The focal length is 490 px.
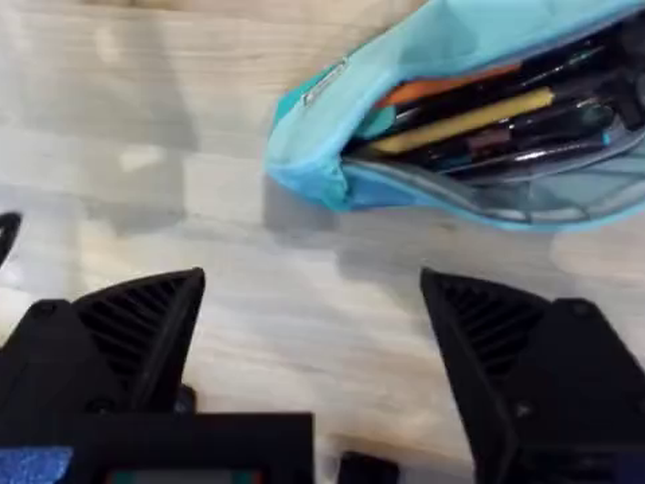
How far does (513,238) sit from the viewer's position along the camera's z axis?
33.1 centimetres

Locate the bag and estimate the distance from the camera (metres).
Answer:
[501,128], 0.277 metres

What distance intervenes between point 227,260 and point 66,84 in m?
0.174

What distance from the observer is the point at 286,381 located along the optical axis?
39.7cm

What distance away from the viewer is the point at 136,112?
1.143 ft

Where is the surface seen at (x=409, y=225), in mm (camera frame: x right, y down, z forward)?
(59, -12, 340)

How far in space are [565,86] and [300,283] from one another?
0.694 feet

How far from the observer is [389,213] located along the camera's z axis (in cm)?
34.0

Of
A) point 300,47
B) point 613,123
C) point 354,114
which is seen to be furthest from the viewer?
point 300,47

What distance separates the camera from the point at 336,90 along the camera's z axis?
10.26 inches

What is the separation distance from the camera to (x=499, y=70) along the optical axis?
270mm

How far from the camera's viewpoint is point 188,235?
371 millimetres

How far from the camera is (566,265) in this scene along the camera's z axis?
0.331 metres

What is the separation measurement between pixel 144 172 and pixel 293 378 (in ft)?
0.649

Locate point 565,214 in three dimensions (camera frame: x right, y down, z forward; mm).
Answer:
(116, -13, 240)

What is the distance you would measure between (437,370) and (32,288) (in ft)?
1.116

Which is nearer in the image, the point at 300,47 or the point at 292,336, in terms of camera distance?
the point at 300,47

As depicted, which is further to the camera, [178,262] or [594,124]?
[178,262]
